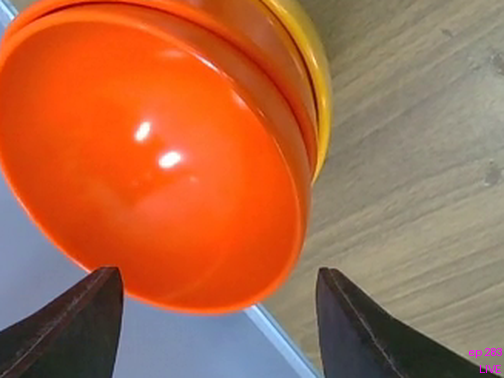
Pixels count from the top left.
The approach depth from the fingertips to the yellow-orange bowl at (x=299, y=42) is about eight centimetres.
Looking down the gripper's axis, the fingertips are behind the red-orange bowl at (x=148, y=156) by seven centimetres.
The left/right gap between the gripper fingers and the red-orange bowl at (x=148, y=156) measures three centimetres left.
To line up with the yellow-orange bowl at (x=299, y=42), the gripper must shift right.
